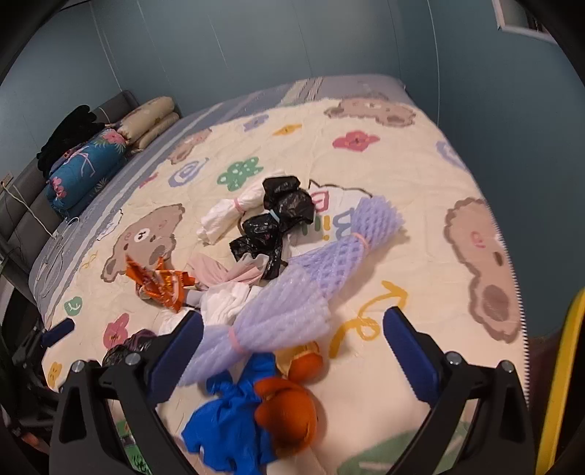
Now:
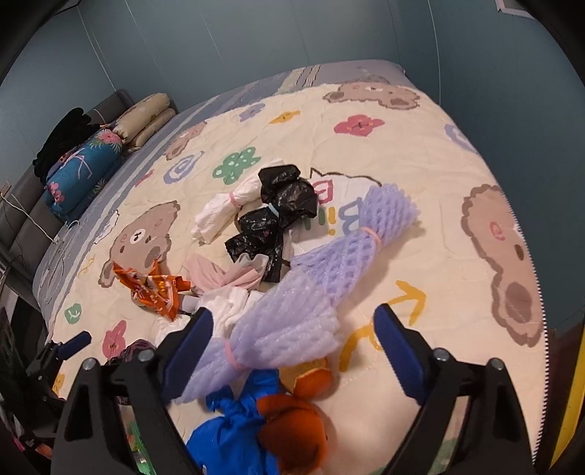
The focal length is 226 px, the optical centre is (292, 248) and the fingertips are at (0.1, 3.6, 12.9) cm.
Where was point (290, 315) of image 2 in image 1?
[288, 304]
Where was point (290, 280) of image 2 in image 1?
[288, 273]
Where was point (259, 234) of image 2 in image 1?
[261, 237]
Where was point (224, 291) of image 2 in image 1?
[227, 286]
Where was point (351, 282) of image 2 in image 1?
[341, 280]
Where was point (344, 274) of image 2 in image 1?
[335, 272]
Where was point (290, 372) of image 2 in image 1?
[286, 354]
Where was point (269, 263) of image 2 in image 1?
[269, 263]
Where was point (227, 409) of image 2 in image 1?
[226, 392]
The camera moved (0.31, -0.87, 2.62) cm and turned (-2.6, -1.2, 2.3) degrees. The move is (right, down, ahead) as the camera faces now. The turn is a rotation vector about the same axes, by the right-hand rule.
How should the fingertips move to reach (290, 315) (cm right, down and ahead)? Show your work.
Same point in image 1: (288, 304)
Lens distortion: small
Without the rotation = (288, 304) rotated by (2.6, 1.2, -2.3) degrees = (295, 293)
Disparity in y = 293 − 315 = -22 px
Pixels from centre = 293 − 248 = 45 px
Depth = (focal length × move down − pixels from centre × move ahead) ÷ disparity = (226 × (-0.87) − 45 × 2.62) ÷ (-22) = (-196.62 − 117.9) ÷ (-22) = -314.52 ÷ (-22) = 14.3 cm
Right of the camera ≈ -0.1 cm
Down from the camera ≈ 4.4 cm
From the fingertips = (right, down, depth) − fingertips = (-0.1, 4.4, 14.3) − (0.1, 3.6, 12.9) = (-0.2, 0.8, 1.4) cm
Would closing now pinch that exact spot? maybe
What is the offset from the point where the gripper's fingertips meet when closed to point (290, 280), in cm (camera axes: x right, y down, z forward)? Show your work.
Same point in image 1: (288, 273)
Lens distortion: small
Without the rotation = (288, 273) rotated by (2.6, 1.2, -2.3) degrees = (294, 263)
Disparity in y = 263 − 280 = -17 px
Pixels from centre = 263 − 248 = 15 px
Depth = (focal length × move down − pixels from centre × move ahead) ÷ disparity = (226 × (-0.87) − 15 × 2.62) ÷ (-17) = (-196.62 − 39.3) ÷ (-17) = -235.92 ÷ (-17) = 13.9 cm
Right of the camera = (x − centre x) × depth ÷ focal length = (290 − 292) × 13.9 ÷ 226 = -0.1 cm
Down from the camera = (y − centre y) × depth ÷ focal length = (280 − 248) × 13.9 ÷ 226 = 2.0 cm
From the fingertips = (right, down, depth) − fingertips = (-0.1, 2.0, 13.9) − (0.1, 3.6, 12.9) = (-0.2, -1.6, 1.0) cm
Would closing now pinch that exact spot? maybe
